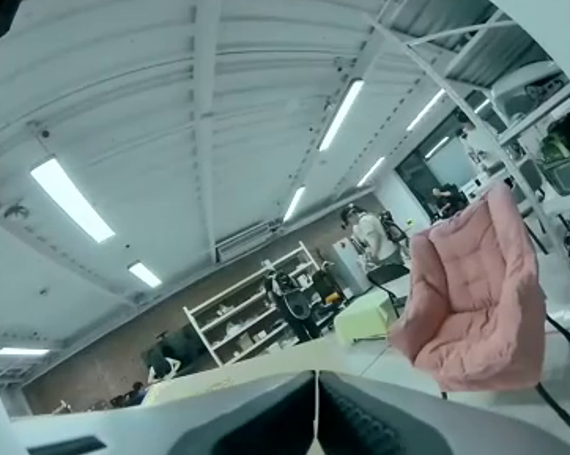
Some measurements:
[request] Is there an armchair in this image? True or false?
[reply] true
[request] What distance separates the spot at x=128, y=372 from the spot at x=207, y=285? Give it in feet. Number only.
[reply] 9
